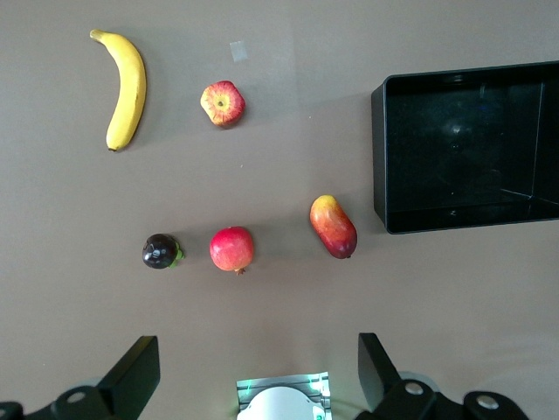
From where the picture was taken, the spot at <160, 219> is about 62.3 centimetres away.
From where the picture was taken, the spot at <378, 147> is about 55.4 centimetres away.
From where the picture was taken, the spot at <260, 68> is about 56.6 centimetres away.
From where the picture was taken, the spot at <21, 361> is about 68.9 centimetres away.
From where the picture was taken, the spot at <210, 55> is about 56.0 centimetres away.
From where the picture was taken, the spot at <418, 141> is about 59.9 centimetres away.
